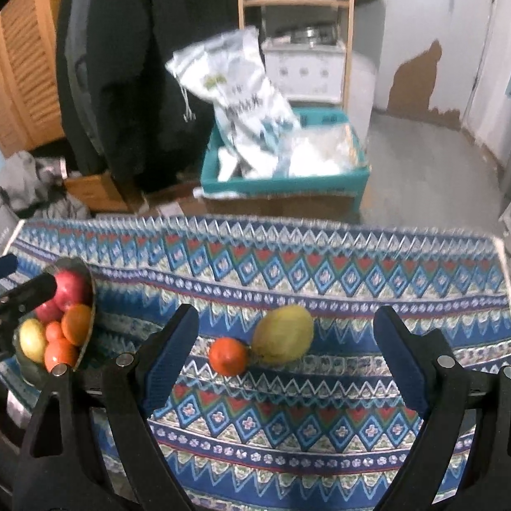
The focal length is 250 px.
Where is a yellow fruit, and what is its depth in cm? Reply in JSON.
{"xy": [282, 339], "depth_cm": 24.8}
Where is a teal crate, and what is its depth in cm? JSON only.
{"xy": [353, 183], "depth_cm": 50.2}
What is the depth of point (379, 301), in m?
0.327
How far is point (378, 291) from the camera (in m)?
0.334
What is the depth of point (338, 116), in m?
0.625
